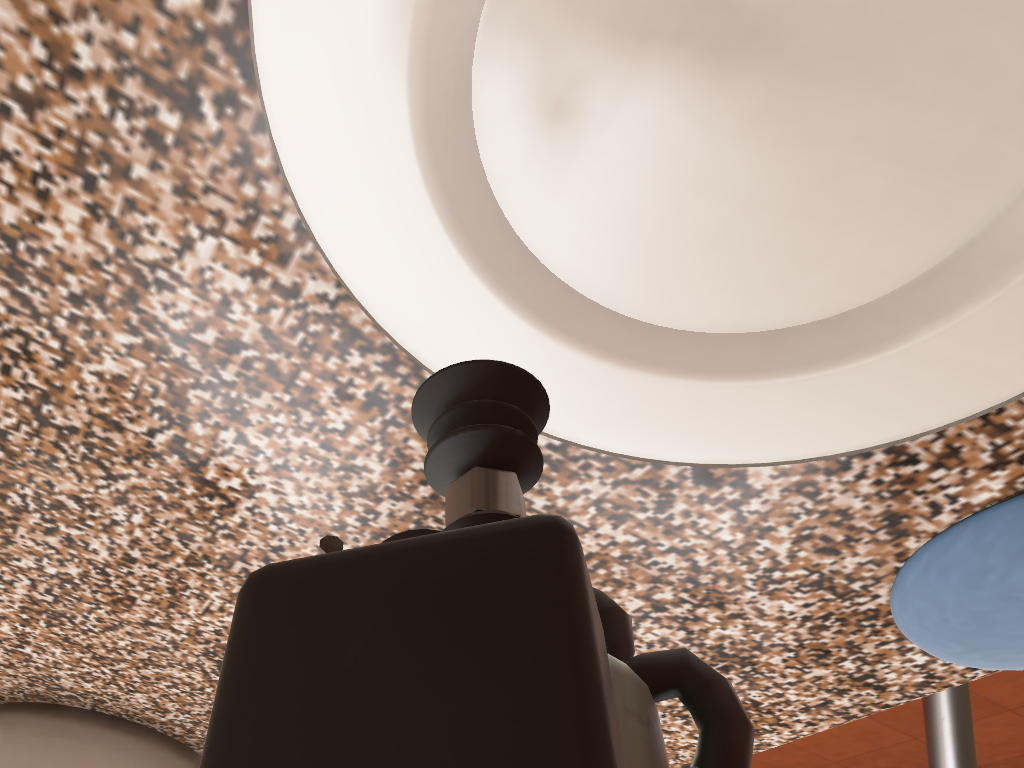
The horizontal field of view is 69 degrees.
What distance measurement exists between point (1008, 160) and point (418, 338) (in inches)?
6.96

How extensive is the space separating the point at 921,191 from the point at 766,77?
0.058m

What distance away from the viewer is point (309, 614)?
6.4 centimetres

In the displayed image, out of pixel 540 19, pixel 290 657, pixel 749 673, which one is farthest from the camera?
pixel 749 673

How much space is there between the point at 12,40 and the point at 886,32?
0.233 meters

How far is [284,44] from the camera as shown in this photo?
18.6cm

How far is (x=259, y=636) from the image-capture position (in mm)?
63

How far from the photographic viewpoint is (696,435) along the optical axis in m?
0.270

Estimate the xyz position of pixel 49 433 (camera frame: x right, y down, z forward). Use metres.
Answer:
(-0.207, 0.022, 0.336)

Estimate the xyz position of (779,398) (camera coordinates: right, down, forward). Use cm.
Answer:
(9.1, 0.5, 25.5)

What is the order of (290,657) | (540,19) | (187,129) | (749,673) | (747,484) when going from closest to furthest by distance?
(290,657) → (540,19) → (187,129) → (747,484) → (749,673)

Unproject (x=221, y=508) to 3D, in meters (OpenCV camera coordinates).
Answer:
(-0.141, 0.060, 0.365)

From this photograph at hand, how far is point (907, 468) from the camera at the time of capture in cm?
29.6

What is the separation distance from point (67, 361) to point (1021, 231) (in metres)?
0.335

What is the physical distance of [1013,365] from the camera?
0.233 meters

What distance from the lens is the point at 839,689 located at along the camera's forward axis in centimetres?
43.1

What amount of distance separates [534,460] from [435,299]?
125mm

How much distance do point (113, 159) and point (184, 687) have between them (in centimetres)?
42.2

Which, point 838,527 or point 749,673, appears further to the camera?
point 749,673

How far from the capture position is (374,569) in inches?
2.58

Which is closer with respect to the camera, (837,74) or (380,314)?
(837,74)

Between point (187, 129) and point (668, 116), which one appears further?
point (187, 129)

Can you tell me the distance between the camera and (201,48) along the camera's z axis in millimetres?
206
